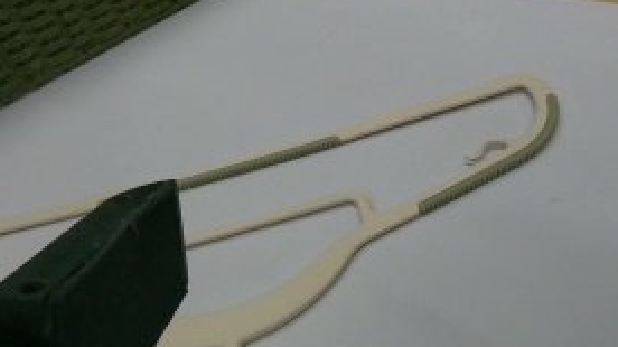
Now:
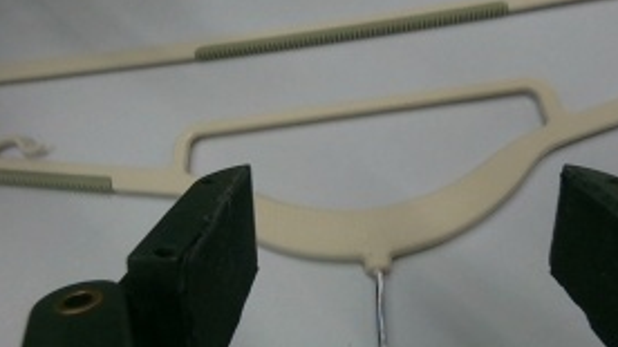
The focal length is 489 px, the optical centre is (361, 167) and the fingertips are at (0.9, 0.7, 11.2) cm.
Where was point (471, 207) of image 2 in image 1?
[303, 294]
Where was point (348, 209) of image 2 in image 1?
[211, 311]
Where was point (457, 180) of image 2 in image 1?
[295, 276]
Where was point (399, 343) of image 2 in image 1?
out of view
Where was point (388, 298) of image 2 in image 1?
out of view
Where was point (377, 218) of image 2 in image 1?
[231, 314]
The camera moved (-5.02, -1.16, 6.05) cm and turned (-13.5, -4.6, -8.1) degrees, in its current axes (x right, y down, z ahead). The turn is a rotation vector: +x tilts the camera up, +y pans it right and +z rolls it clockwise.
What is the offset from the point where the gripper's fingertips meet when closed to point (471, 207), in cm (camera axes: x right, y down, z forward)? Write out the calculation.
Same point in image 1: (303, 294)
Lens distortion: small
With the camera's turn undone = (303, 294) rotated by (13.5, 4.6, 8.1) degrees = (335, 170)
Disparity in x = 335 - 471 = -136 px
Pixels from centre = 335 - 361 = -26 px
Depth = (focal length × move right - pixels from centre × move ahead) / disparity = (489 × (-5.02) - (-26) × 6.05) / (-136) = (-2454.78 - (-157.3)) / (-136) = -2297.48 / (-136) = 16.9 cm
Right of the camera = (x - centre x) × depth / focal length = (471 - 361) × 16.9 / 489 = 3.8 cm
Down from the camera = (y - centre y) × depth / focal length = (207 - 167) × 16.9 / 489 = 1.4 cm
From the fingertips = (right, down, depth) - fingertips = (3.8, 1.4, 16.9) - (0.9, 0.7, 11.2) = (2.9, 0.7, 5.7) cm
Is that point where the fingertips would close? no
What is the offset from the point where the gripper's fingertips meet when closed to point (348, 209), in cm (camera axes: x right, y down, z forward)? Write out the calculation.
Same point in image 1: (211, 311)
Lens distortion: small
With the camera's turn undone = (211, 311) rotated by (13.5, 4.6, 8.1) degrees = (248, 172)
Disparity in x = 248 - 348 = -100 px
Pixels from centre = 248 - 361 = -113 px
Depth = (focal length × move right - pixels from centre × move ahead) / disparity = (489 × (-5.02) - (-113) × 6.05) / (-100) = (-2454.78 - (-683.65)) / (-100) = -1771.13 / (-100) = 17.7 cm
Right of the camera = (x - centre x) × depth / focal length = (348 - 361) × 17.7 / 489 = -0.5 cm
Down from the camera = (y - centre y) × depth / focal length = (209 - 167) × 17.7 / 489 = 1.5 cm
From the fingertips = (right, down, depth) - fingertips = (-0.5, 1.5, 17.7) - (0.9, 0.7, 11.2) = (-1.4, 0.8, 6.5) cm
Is that point where the fingertips would close? no
